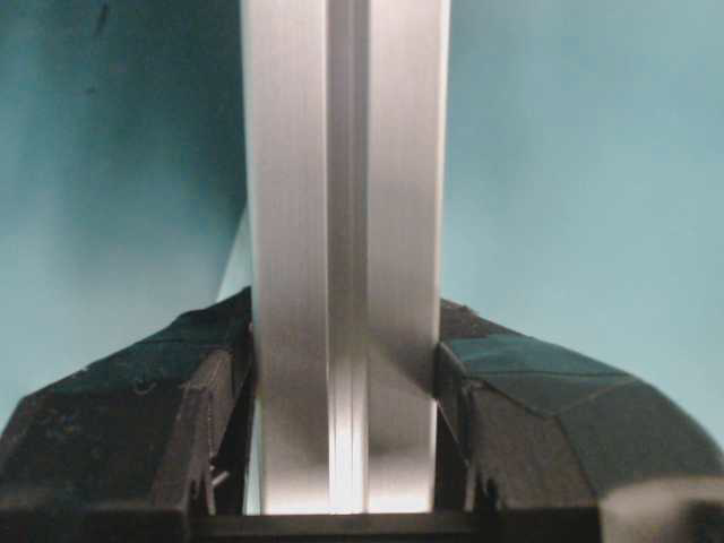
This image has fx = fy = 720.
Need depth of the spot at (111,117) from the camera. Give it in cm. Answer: 17.8 centimeters
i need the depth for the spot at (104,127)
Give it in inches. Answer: 7.0 inches
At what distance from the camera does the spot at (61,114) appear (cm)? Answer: 17.6 centimeters
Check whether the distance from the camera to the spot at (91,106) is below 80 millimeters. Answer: nope
